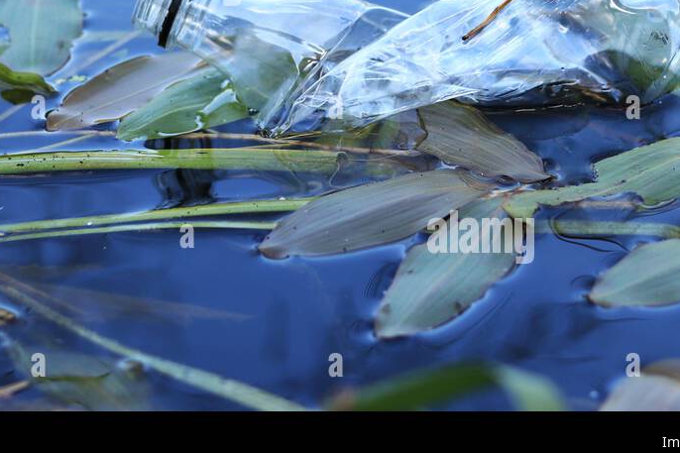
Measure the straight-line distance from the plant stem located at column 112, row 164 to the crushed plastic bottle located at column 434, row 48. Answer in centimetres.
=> That's roughly 12.3 cm.
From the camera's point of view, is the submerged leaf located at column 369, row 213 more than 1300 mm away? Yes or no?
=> no
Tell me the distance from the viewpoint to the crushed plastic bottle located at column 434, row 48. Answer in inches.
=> The depth is 24.9 in.
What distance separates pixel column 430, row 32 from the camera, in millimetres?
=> The camera is 638 mm from pixel column 430, row 32.
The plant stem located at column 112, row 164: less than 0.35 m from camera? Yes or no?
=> no
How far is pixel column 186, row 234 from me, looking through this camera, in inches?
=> Approximately 23.2 in.
